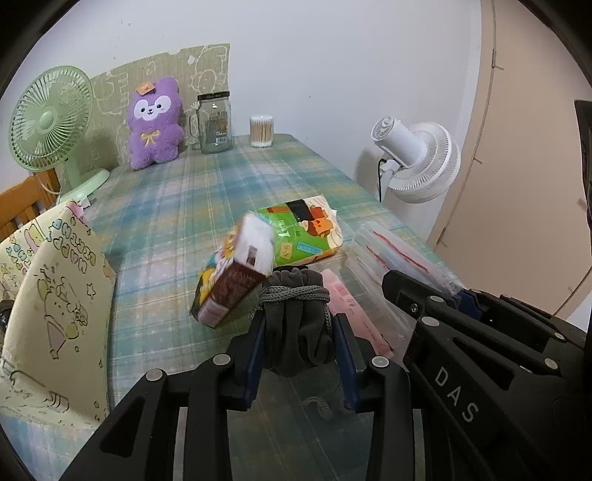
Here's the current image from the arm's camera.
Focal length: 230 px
[INFO] 3D dist the point at (x=395, y=342) to the point at (x=222, y=283) (millimetres): 131
[INFO] 3D dist the point at (x=421, y=312) to the point at (x=165, y=184) (millimetres): 404
[INFO] 3D dist the point at (x=197, y=241) to the point at (x=360, y=358) (millimetres): 207
[INFO] the point at (x=222, y=283) camera distance (millimetres): 121
[INFO] the point at (x=297, y=66) vs the point at (x=360, y=358) nearer: point at (x=360, y=358)
[INFO] the point at (x=395, y=342) depth from viewpoint (millimetres): 156
[INFO] the point at (x=421, y=312) camera depth (millimetres): 97
